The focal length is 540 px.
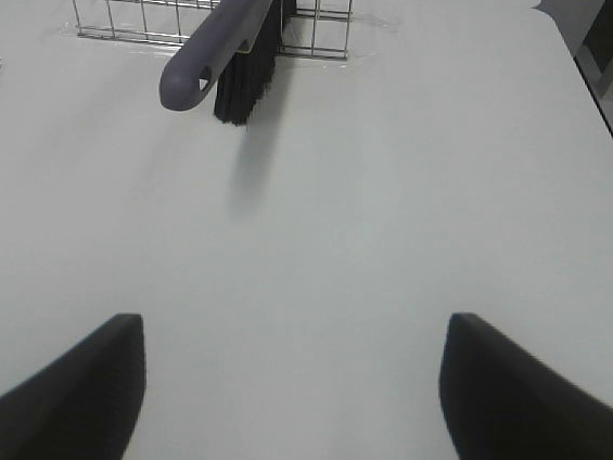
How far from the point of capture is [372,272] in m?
0.41

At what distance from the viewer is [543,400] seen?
0.278 feet

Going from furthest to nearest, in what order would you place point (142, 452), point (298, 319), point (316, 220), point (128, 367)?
point (316, 220) → point (298, 319) → point (142, 452) → point (128, 367)

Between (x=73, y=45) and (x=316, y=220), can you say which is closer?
(x=316, y=220)

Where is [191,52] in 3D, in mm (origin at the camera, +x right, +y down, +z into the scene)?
(-77, -118, 358)

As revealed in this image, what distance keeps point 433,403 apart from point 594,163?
0.29 m

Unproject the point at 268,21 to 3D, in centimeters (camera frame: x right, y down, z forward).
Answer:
(-3.7, -20.6, 53.0)

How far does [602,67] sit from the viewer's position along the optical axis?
5.368 ft

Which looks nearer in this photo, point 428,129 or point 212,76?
point 212,76

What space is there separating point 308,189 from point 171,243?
12.3 cm

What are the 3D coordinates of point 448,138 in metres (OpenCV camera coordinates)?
(0.134, -0.087, 0.515)

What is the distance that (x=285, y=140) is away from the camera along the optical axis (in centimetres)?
49.8

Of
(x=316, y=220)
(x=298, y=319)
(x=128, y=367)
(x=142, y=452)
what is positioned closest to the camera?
(x=128, y=367)

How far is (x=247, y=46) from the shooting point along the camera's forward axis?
45.2 cm

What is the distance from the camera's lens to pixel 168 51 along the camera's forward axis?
0.58 meters

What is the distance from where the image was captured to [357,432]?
0.33m

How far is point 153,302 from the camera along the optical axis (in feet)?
1.26

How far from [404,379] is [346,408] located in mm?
43

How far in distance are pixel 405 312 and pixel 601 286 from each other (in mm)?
151

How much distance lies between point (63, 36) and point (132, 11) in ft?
0.28

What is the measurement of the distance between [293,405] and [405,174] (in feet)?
0.76

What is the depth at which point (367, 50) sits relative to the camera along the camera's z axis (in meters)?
0.60

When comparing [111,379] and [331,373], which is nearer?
[111,379]
